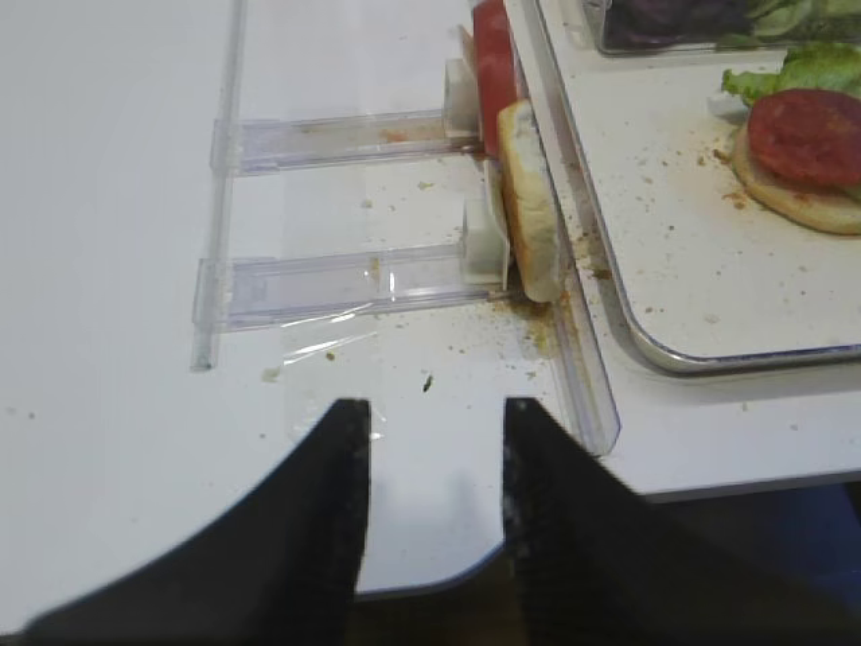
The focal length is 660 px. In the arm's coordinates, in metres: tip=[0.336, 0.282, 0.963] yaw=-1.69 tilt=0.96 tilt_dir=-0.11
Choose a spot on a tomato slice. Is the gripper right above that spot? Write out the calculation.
Tomato slice: pixel (802, 131)
Spot straight below the gripper: (436, 593)
Offset right in the picture ~ 0.187 m
Offset up in the picture ~ 0.209 m
Picture right, in the arm's axes = (cos(yaw), sin(yaw)) = (cos(-1.69), sin(-1.69)) = (-0.119, -0.993)
Picture up, in the arm's axes = (-sin(yaw), cos(yaw)) = (0.993, -0.119)
Move = offset right * picture right + offset up * picture up = 0.187 * (-0.119, -0.993) + 0.209 * (0.993, -0.119) = (0.185, -0.211) m
Goal = tip + move = (0.336, 0.282) + (0.185, -0.211) = (0.521, 0.071) m
Length of the move = sqrt(0.185**2 + (-0.211)**2) = 0.281 m
Lined up (within 0.02 m)? 0.281 >= 0.02, so no
